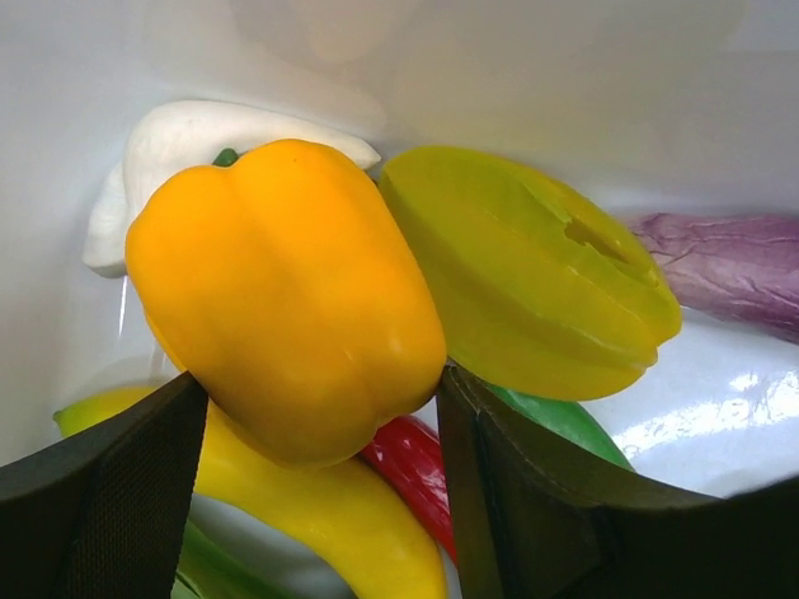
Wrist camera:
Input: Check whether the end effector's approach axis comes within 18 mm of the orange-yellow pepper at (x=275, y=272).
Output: no
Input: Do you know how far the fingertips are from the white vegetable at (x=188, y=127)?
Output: Approximately 96 mm.
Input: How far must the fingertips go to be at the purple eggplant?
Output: The gap is 140 mm.
